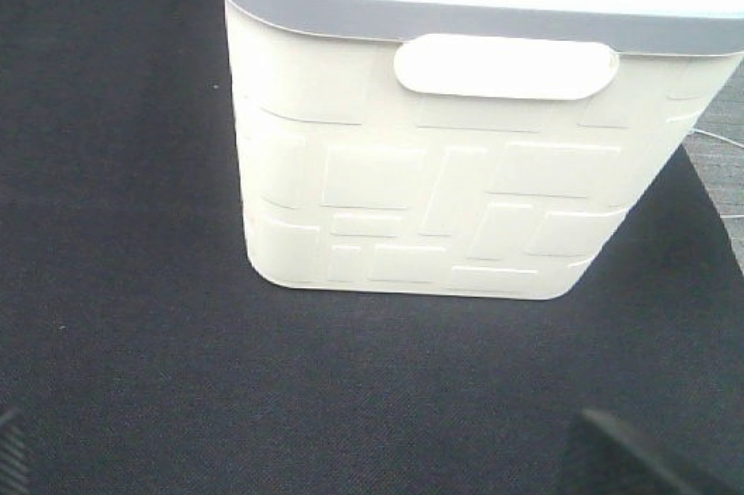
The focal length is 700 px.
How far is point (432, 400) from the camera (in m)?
0.38
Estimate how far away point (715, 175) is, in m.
0.50
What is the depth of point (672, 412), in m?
0.38
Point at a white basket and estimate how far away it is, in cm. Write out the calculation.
Position in the image: (464, 175)
Edge pixels: (236, 132), (688, 132)
Size in the image = 688 - 236 = 452 px
Actual size ~ 20.4 cm
Distance from the camera = focal length * actual size / size in the image = 700 * 20.4 / 452 = 31.6 cm
